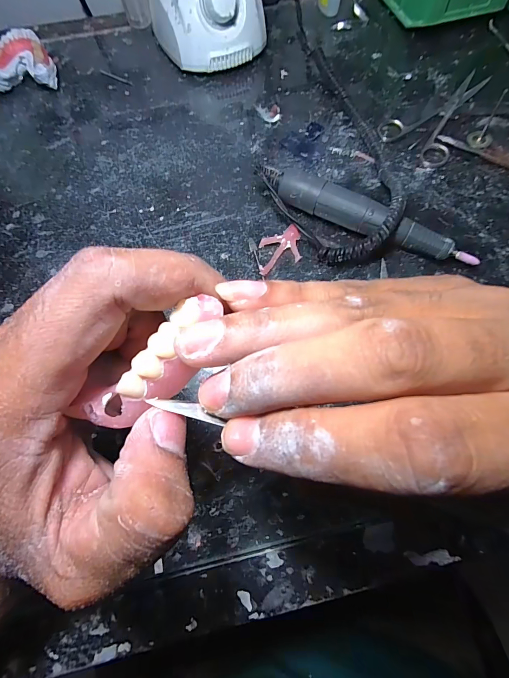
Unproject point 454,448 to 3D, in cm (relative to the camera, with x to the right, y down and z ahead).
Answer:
(3.7, 2.0, 6.0)

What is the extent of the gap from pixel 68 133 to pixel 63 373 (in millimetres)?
356

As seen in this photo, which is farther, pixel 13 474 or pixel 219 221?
pixel 219 221

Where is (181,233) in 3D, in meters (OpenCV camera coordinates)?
(-0.063, -0.091, 0.279)

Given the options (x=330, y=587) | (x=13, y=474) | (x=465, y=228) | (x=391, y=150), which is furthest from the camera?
(x=391, y=150)

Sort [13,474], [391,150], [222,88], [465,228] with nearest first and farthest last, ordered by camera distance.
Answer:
[13,474], [465,228], [391,150], [222,88]

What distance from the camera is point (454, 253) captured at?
0.253m

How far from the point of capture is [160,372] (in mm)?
96

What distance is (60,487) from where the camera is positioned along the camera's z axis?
0.090 m

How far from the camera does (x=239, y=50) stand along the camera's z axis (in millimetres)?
334

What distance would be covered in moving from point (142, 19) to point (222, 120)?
152mm

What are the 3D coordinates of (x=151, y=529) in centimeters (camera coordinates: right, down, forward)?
(-2.3, 4.3, 7.3)

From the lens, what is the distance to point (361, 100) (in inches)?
13.09

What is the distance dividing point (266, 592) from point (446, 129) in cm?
41.7

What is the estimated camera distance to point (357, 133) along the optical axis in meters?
0.316

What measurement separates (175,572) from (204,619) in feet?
0.098

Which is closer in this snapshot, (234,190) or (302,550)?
(302,550)

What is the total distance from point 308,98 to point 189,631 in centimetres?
45.5

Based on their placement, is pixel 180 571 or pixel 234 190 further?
pixel 234 190

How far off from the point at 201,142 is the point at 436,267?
25.0 centimetres

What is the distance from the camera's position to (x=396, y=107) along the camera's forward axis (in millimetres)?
330

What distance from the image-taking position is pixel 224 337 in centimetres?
8.8

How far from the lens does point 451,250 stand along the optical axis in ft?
0.816
